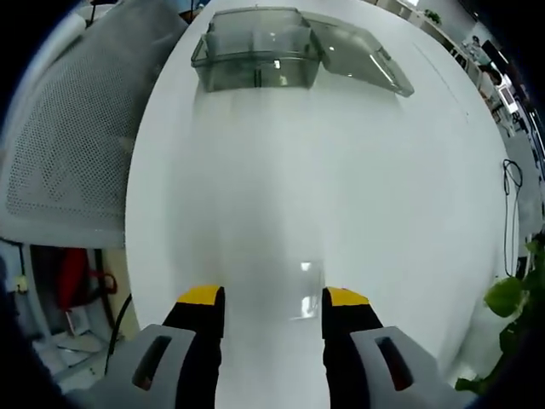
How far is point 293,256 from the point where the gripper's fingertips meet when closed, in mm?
29

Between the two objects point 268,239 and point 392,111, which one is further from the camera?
point 392,111

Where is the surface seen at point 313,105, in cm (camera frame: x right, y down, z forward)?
(3.9, -9.9, 14.9)

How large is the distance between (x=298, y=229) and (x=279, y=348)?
0.10 m

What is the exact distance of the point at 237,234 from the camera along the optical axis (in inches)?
5.09

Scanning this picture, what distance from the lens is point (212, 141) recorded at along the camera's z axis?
14.1 cm

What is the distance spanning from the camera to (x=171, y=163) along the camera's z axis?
137mm

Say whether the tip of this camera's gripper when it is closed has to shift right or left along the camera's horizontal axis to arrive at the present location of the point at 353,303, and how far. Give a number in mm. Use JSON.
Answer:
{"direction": "right", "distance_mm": 38}

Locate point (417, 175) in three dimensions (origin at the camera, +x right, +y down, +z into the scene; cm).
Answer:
(15.1, -3.4, 14.1)

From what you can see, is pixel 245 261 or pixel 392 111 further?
pixel 392 111

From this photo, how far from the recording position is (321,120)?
0.15 metres

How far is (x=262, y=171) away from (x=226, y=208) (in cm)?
4.0

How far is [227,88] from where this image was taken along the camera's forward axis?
14.4cm

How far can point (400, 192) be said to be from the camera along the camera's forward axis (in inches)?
5.41

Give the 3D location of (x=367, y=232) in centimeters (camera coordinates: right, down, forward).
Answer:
(7.7, 1.9, 13.1)

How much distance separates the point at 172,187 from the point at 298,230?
0.356ft

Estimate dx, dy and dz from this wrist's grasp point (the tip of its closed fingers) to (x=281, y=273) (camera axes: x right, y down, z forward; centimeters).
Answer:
(0.2, -1.5, 0.0)

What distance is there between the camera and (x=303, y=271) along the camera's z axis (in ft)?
0.41

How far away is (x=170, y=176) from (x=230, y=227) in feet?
0.23

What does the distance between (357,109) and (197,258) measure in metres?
0.20

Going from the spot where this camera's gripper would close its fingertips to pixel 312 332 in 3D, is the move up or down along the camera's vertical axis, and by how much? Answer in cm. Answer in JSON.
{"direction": "down", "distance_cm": 3.8}

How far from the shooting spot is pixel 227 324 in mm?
118

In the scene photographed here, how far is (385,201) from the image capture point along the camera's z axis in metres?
0.14

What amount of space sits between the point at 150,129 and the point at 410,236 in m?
0.28
